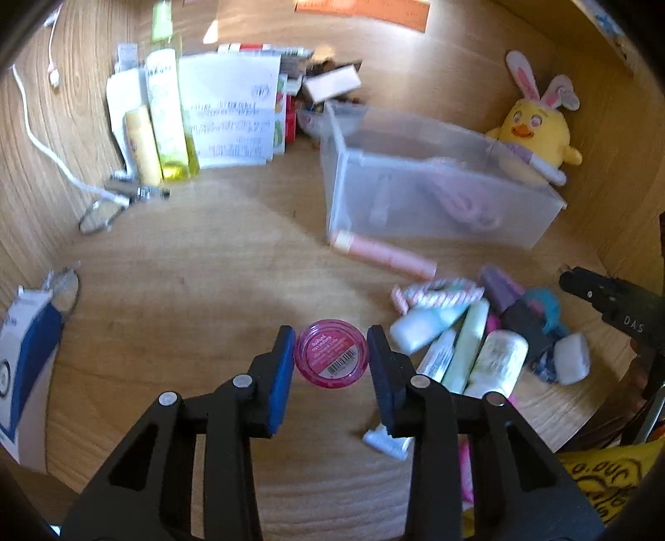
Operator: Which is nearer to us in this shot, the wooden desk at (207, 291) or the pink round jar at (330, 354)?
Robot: pink round jar
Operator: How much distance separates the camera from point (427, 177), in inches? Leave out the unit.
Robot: 6.4
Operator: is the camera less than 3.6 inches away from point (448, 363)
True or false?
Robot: false
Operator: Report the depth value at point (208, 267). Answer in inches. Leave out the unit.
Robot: 6.9
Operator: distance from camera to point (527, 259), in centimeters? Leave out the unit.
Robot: 22.6
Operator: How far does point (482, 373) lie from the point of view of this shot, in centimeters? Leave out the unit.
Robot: 11.4
